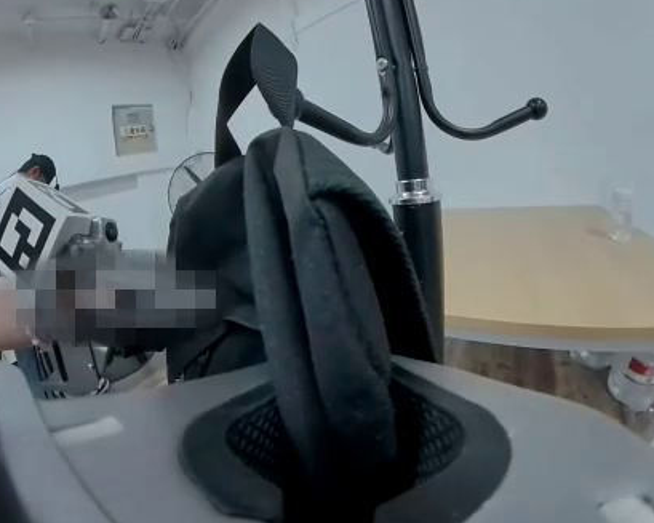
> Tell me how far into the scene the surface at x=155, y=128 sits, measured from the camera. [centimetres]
210.1
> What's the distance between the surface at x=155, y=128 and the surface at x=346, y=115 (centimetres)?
218.0
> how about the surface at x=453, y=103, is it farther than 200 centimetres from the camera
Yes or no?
no
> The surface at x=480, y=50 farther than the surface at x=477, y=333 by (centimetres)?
35.4
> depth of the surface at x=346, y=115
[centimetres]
131.5
